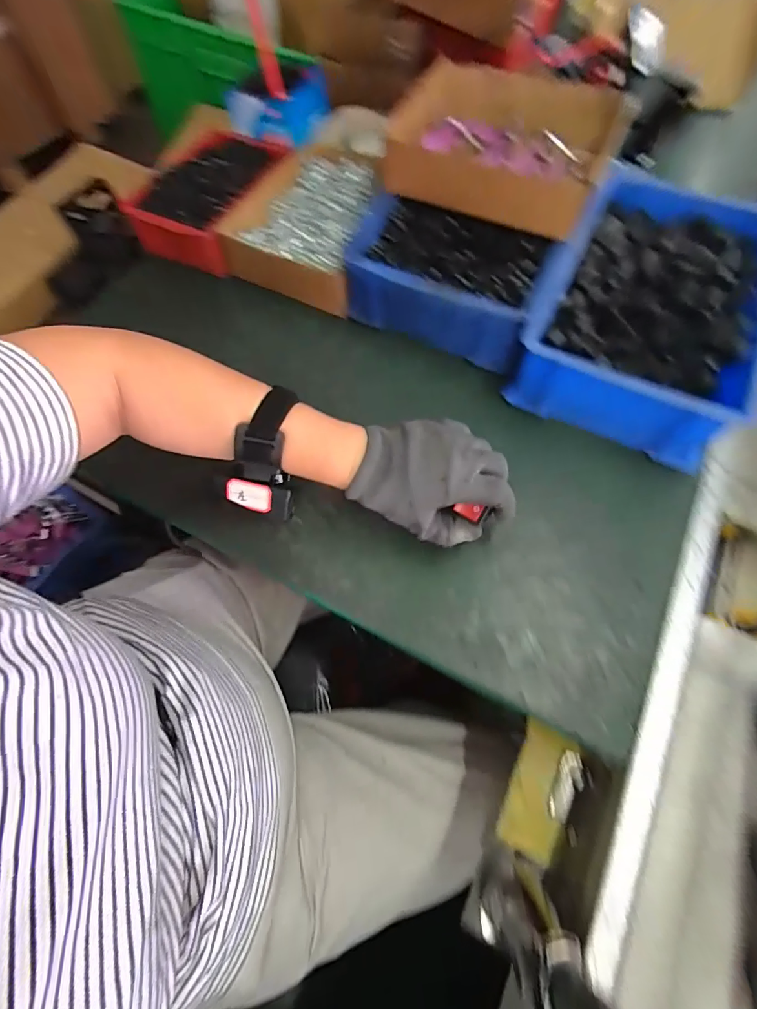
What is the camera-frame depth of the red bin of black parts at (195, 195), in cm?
55.1
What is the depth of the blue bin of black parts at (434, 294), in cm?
47.9
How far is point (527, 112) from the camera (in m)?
0.451
